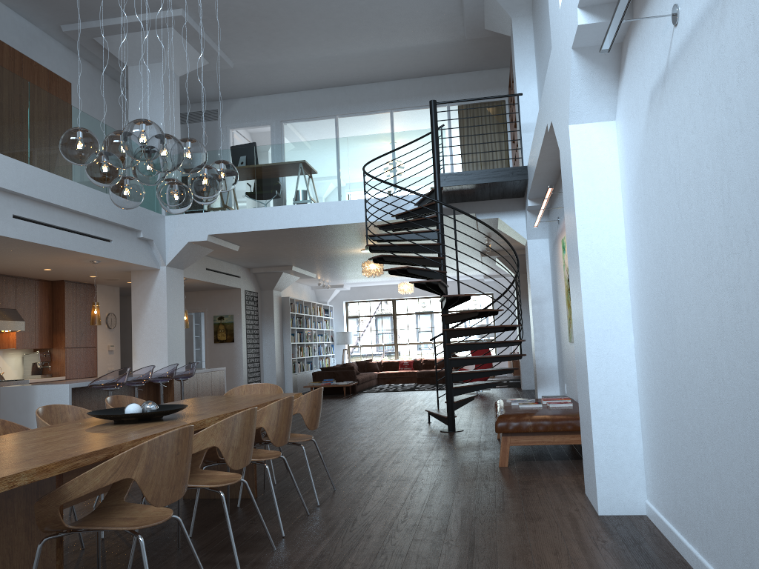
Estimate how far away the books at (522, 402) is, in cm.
684.6
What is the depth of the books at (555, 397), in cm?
714.2
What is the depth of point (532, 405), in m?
6.560
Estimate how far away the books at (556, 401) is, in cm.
683.1
